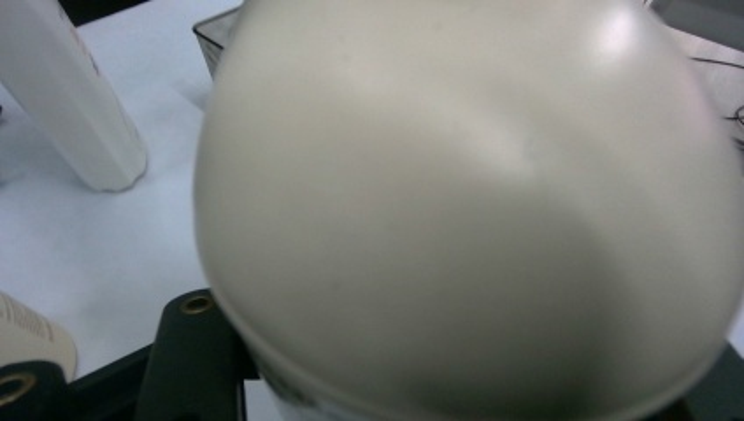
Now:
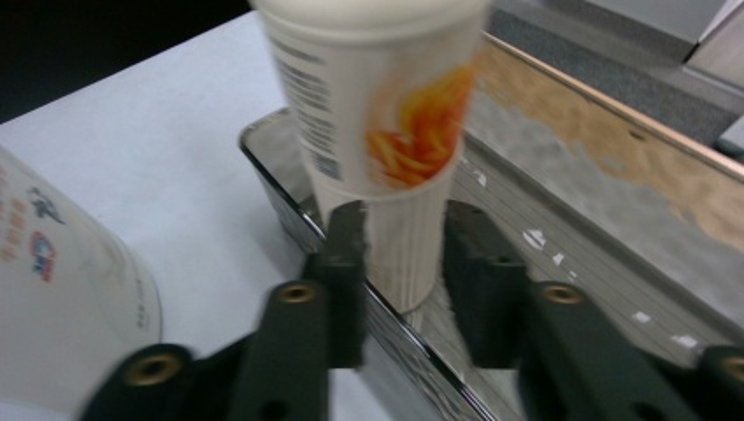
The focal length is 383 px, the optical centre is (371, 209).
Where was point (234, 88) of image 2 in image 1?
[177, 33]
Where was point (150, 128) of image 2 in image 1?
[116, 57]
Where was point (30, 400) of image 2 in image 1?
[85, 150]
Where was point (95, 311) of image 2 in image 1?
[117, 108]
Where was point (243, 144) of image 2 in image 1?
[194, 29]
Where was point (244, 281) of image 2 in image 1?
[198, 128]
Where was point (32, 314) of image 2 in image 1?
[94, 86]
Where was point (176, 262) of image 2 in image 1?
[150, 123]
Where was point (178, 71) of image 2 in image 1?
[132, 24]
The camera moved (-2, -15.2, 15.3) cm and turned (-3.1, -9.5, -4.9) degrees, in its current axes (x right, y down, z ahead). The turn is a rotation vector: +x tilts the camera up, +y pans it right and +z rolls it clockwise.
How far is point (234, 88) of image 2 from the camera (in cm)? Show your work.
In image 1: (177, 33)
Lens distortion: small
Corrected for the turn = (177, 33) rotated by (3.1, 9.5, 4.9) degrees = (263, 7)
Shift in y = 7 - 88 = -81 px
Pixels from centre = 7 - 209 = -202 px
Depth = (focal length × move down - pixels from centre × move ahead) / shift = (383 × (-15.2) - (-202) × 15.3) / (-81) = (-5821.6 - (-3090.6)) / (-81) = -2731 / (-81) = 33.7 cm
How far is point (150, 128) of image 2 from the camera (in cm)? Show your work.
In image 1: (116, 57)
Lens distortion: small
Corrected for the turn = (116, 57) rotated by (3.1, 9.5, 4.9) degrees = (208, 29)
Shift in y = 29 - 128 = -99 px
Pixels from centre = 29 - 209 = -180 px
Depth = (focal length × move down - pixels from centre × move ahead) / shift = (383 × (-15.2) - (-180) × 15.3) / (-99) = (-5821.6 - (-2754)) / (-99) = -3067.6 / (-99) = 31.0 cm
